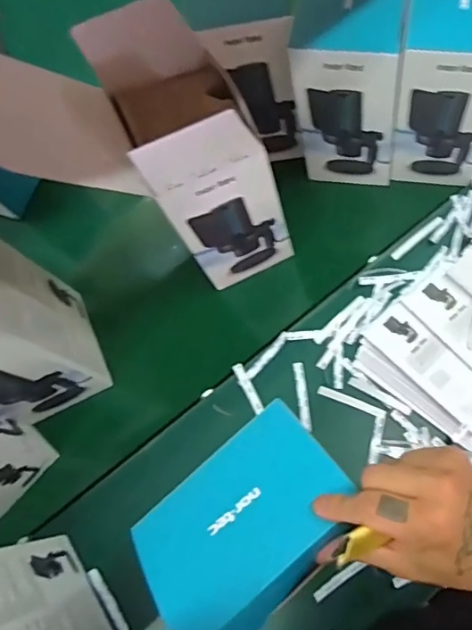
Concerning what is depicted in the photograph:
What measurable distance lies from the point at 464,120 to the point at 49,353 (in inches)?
20.92

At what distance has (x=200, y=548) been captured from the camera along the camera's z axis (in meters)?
0.350

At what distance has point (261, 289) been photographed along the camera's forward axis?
78.2 cm

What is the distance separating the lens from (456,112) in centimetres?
55.2

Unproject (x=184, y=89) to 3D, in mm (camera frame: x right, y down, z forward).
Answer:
(-47, -231, 548)

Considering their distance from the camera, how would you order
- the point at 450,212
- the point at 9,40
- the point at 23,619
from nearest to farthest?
the point at 23,619 < the point at 450,212 < the point at 9,40

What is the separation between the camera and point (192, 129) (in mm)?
443

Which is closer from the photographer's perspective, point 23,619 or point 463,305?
point 23,619

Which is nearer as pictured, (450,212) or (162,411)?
(450,212)

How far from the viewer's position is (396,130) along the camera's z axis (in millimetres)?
611

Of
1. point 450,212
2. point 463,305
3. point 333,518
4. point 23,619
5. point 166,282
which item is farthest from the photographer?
point 166,282

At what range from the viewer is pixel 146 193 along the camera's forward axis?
51.1cm

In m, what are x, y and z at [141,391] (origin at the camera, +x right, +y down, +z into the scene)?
(-0.128, 0.113, 0.767)

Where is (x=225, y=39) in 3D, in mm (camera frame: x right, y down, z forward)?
(-5, -296, 568)

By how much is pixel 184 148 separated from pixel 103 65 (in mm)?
143

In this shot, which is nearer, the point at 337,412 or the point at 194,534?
the point at 194,534

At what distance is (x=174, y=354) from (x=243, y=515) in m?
0.438

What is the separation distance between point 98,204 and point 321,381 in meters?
0.445

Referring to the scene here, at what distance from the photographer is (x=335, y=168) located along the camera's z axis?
2.277 feet

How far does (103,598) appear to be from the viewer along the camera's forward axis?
24.43 inches

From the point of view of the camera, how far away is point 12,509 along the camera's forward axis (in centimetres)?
69.2

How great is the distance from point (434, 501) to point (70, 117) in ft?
1.585

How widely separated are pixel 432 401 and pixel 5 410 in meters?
0.507
